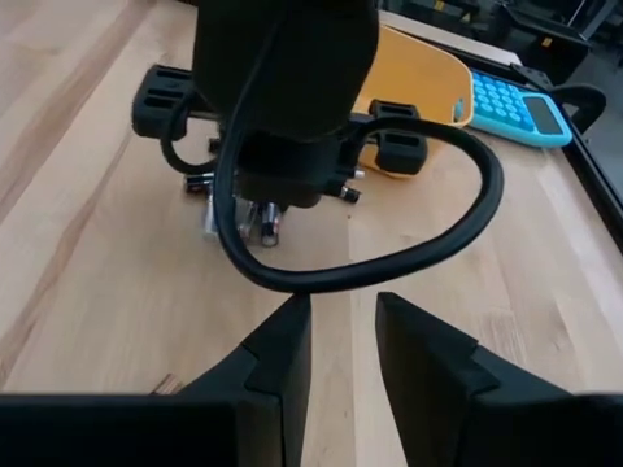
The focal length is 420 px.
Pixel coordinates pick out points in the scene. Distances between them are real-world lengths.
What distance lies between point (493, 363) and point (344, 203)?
0.30 meters

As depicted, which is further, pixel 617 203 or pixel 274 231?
pixel 617 203

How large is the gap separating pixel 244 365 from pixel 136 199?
0.885 ft

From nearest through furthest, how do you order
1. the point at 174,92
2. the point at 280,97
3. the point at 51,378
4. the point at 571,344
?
the point at 280,97 → the point at 51,378 → the point at 174,92 → the point at 571,344

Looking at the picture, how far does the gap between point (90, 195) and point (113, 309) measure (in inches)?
3.77

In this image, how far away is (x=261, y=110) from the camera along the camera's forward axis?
0.15 meters

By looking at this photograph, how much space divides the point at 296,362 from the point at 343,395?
0.654 ft

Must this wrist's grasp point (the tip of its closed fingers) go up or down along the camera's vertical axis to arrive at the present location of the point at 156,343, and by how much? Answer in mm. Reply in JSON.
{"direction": "down", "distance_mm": 45}

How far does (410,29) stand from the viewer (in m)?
0.64

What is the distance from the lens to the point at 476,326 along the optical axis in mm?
320

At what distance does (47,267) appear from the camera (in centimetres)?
25.1

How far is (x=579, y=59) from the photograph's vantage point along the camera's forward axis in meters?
2.15

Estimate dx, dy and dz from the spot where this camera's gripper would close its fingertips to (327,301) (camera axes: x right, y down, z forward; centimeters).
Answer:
(0.2, 2.9, 18.6)

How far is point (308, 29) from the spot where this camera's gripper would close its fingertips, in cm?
8.9

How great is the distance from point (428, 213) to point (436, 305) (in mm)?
102

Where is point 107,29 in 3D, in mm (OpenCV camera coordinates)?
(-217, -217, 437)

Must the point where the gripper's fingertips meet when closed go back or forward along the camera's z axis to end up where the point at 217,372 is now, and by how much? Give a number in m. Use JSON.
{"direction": "back", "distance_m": 0.045}

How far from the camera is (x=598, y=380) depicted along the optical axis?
318mm

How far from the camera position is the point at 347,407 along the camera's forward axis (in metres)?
0.25

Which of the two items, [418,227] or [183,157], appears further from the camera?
[418,227]

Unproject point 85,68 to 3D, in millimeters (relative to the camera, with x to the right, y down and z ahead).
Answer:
(-212, -155, 385)

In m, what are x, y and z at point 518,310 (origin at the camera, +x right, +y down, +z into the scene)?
(0.168, 0.063, 0.342)

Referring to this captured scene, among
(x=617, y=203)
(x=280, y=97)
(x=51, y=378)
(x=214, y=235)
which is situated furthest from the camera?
(x=617, y=203)

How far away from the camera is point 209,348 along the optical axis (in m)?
0.25

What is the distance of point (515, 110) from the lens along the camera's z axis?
525 millimetres

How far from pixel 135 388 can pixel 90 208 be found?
0.441 ft

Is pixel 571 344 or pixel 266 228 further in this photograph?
pixel 571 344
